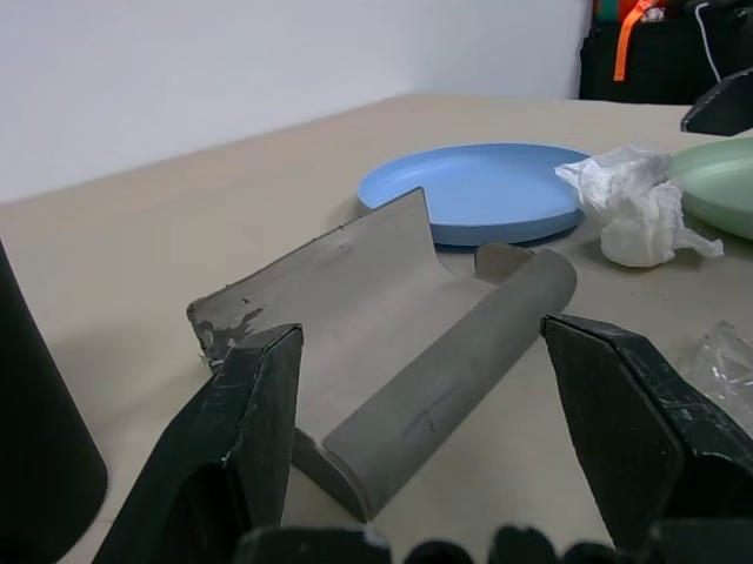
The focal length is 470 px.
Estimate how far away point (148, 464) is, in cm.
6.1
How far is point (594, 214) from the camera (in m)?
0.264
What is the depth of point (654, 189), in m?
0.249
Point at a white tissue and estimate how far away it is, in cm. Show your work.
Position in the image: (624, 188)
Edge pixels: (601, 233), (679, 187)
Apparent size = √((679 - 601)² + (233 - 187)²) = 91 px
Physical size ≈ 4.8 cm
Distance from the camera = focal length · physical size / apparent size = 470 · 4.8 / 91 = 24.8 cm
